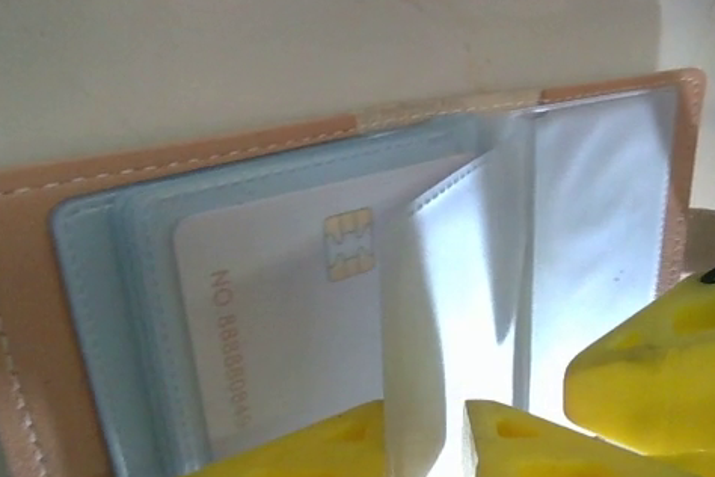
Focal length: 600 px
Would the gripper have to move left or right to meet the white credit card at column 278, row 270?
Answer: Left
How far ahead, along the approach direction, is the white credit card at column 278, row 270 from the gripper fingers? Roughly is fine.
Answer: Around 0.01 metres
